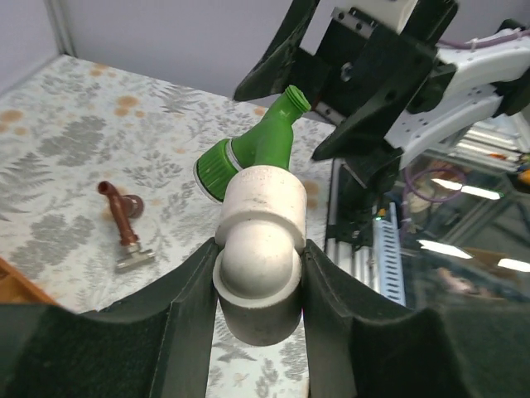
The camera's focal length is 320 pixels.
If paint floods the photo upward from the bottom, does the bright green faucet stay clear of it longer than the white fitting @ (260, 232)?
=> Yes
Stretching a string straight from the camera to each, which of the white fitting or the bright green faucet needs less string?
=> The white fitting
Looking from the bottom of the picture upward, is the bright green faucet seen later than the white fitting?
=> Yes
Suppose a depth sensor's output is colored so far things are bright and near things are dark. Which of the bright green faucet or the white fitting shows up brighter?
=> The bright green faucet
